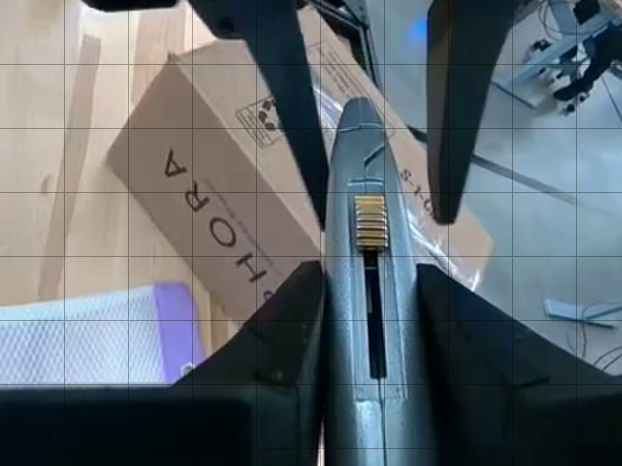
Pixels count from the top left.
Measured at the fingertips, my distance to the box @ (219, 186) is 23.5 centimeters.
